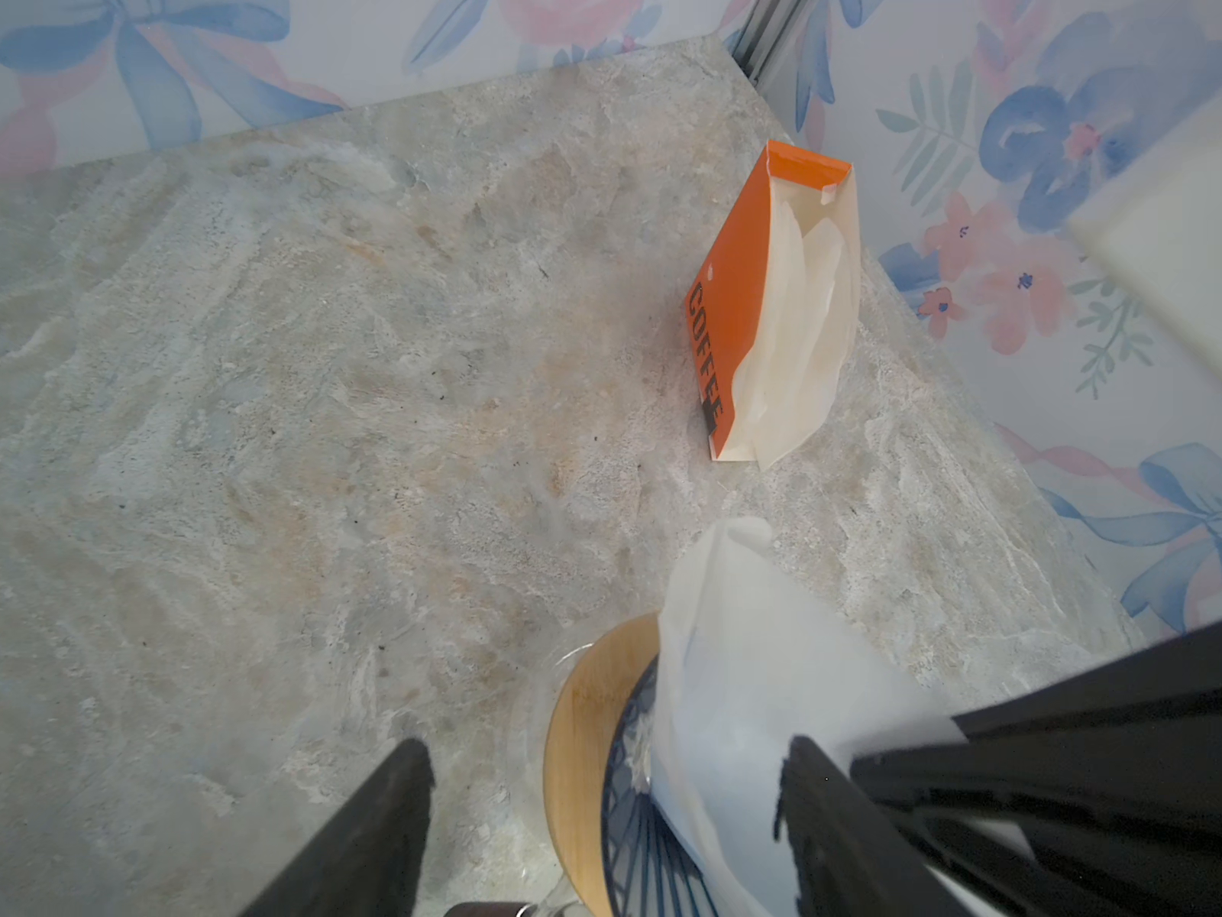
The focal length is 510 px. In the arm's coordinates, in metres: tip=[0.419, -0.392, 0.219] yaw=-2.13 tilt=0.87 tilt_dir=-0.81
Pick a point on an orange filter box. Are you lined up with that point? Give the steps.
Orange filter box: pixel (770, 307)
Spot straight below the gripper: (496, 712)
Gap right in the picture ≈ 0.126 m
Gap up in the picture ≈ 0.193 m
Picture right, in the arm's axes = (cos(yaw), sin(yaw)) = (cos(-2.13), sin(-2.13)) = (-0.531, -0.848)
Picture up, in the arm's axes = (-sin(yaw), cos(yaw)) = (0.848, -0.531)
Move = gap right × picture right + gap up × picture up = 0.126 × (-0.531, -0.848) + 0.193 × (0.848, -0.531) = (0.097, -0.209) m
Goal = tip + move = (0.419, -0.392) + (0.097, -0.209) = (0.516, -0.601) m
Length of the move = √(0.097² + (-0.209)²) = 0.230 m
Lined up (within 0.02 m)? 0.230 ≥ 0.02, so no
